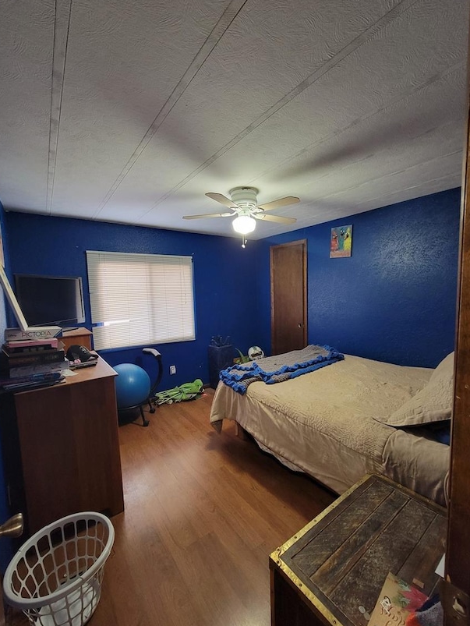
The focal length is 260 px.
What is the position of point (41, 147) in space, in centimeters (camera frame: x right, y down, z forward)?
(-113, -96, 158)

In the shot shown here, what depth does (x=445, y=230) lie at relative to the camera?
99.5 inches

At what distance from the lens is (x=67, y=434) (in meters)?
1.66

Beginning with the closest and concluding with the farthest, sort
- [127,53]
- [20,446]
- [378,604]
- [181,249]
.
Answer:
[378,604]
[127,53]
[20,446]
[181,249]

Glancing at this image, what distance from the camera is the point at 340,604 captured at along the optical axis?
777 mm

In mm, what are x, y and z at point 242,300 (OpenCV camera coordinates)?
(141, -208, 4619)

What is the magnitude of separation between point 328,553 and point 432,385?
1.32m

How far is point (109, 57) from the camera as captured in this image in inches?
38.8

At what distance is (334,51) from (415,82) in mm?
439

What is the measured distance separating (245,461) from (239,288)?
111 inches

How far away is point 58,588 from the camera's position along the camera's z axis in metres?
1.33

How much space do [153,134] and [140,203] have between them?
1.26 m

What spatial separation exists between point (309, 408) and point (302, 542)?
0.96 metres

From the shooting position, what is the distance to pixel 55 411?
1629mm

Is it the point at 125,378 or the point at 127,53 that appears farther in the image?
the point at 125,378

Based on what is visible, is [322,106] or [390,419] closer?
[322,106]

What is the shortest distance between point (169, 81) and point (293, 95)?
546mm

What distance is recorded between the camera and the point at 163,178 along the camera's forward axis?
2057 millimetres

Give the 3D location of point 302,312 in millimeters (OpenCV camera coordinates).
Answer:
(1039, -3, 4056)

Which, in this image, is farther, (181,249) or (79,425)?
(181,249)

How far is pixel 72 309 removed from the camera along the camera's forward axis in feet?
9.43

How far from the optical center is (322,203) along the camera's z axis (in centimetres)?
279

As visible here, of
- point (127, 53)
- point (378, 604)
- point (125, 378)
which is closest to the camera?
point (378, 604)
